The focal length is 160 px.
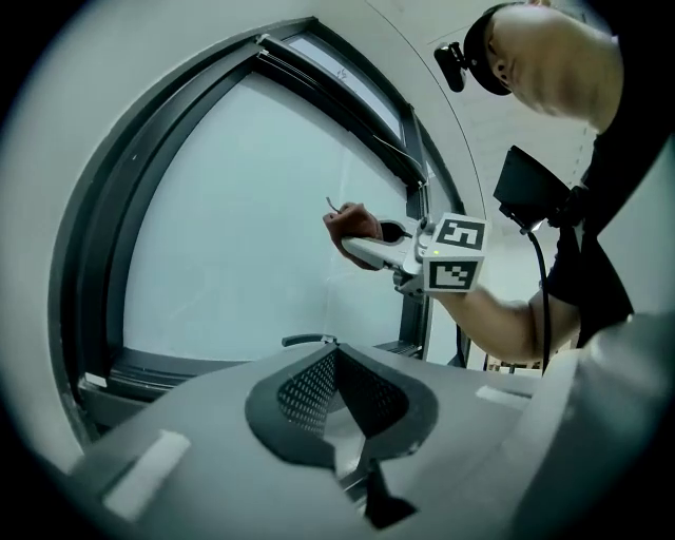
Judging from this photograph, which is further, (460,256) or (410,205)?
(410,205)

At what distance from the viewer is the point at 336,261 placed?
420 millimetres

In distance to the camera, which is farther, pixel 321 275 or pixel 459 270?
pixel 321 275

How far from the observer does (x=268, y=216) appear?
1.005 ft

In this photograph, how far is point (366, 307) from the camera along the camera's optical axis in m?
0.49

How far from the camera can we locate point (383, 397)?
0.207 ft

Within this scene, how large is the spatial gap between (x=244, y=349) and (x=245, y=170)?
358 mm

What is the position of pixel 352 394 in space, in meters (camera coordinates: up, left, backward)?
(-0.080, -0.009, -0.084)

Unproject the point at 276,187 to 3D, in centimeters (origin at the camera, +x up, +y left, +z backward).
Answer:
(17.9, 13.6, -31.8)

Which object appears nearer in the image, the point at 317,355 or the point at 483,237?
the point at 317,355

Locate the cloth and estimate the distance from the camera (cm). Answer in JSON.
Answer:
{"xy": [354, 224], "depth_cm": 22.5}

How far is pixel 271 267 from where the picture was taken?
12.07 inches

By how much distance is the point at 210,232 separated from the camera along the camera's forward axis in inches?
9.20

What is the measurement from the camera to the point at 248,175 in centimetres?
27.7

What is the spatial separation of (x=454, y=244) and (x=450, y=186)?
2.34m

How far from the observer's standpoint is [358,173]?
503mm

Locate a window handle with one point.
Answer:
(307, 339)

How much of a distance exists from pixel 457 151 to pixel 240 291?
7.143ft

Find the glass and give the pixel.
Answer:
[231,232]

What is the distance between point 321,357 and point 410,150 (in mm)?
1192
